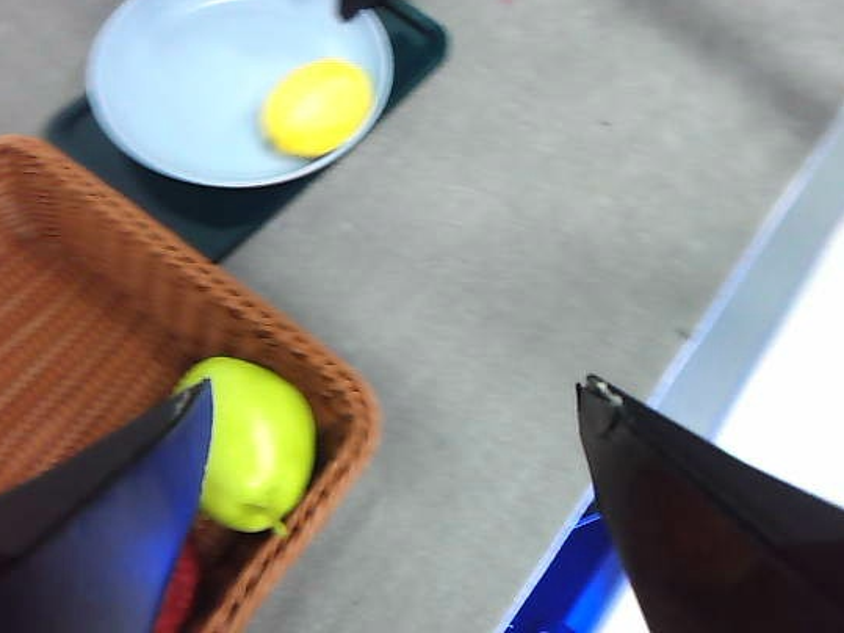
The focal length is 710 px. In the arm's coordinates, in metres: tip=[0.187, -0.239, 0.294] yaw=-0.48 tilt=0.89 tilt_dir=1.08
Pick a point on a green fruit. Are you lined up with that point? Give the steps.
Green fruit: at (259, 442)
Spot straight below the gripper: (399, 595)
Offset right in the picture ≈ -0.064 m
Offset up in the picture ≈ 0.056 m
Picture right, in the arm's axes = (cos(yaw), sin(yaw)) = (cos(-0.48), sin(-0.48)) = (0.887, -0.462)
Picture up, in the arm's axes = (-sin(yaw), cos(yaw)) = (0.462, 0.887)
Move = offset right × picture right + offset up × picture up = -0.064 × (0.887, -0.462) + 0.056 × (0.462, 0.887) = (-0.031, 0.079) m
Goal = tip + move = (0.187, -0.239) + (-0.031, 0.079) = (0.156, -0.160) m
Distance to move = √((-0.031)² + 0.079²) = 0.085 m
Lined up (within 0.02 m)? 0.085 ≥ 0.02, so no
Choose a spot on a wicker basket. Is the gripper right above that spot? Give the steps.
Wicker basket: at (13, 289)
Spot straight below the gripper: (399, 595)
Offset right in the picture ≈ -0.234 m
Offset up in the picture ≈ 0.170 m
Picture right, in the arm's axes = (cos(yaw), sin(yaw)) = (cos(-0.48), sin(-0.48)) = (0.887, -0.462)
Picture up, in the arm's axes = (-sin(yaw), cos(yaw)) = (0.462, 0.887)
Move = offset right × picture right + offset up × picture up = -0.234 × (0.887, -0.462) + 0.170 × (0.462, 0.887) = (-0.129, 0.259) m
Goal = tip + move = (0.187, -0.239) + (-0.129, 0.259) = (0.058, 0.020) m
Distance to move = √((-0.129)² + 0.259²) = 0.289 m
Lined up (within 0.02 m)? 0.289 ≥ 0.02, so no
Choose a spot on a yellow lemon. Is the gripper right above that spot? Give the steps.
Yellow lemon: at (317, 108)
Spot straight below the gripper: (399, 595)
Offset right in the picture ≈ -0.052 m
Offset up in the picture ≈ 0.283 m
Picture right, in the arm's axes = (cos(yaw), sin(yaw)) = (cos(-0.48), sin(-0.48)) = (0.887, -0.462)
Picture up, in the arm's axes = (-sin(yaw), cos(yaw)) = (0.462, 0.887)
Move = offset right × picture right + offset up × picture up = -0.052 × (0.887, -0.462) + 0.283 × (0.462, 0.887) = (0.085, 0.275) m
Goal = tip + move = (0.187, -0.239) + (0.085, 0.275) = (0.272, 0.036) m
Distance to move = √(0.085² + 0.275²) = 0.288 m
Lined up (within 0.02 m)? 0.288 ≥ 0.02, so no
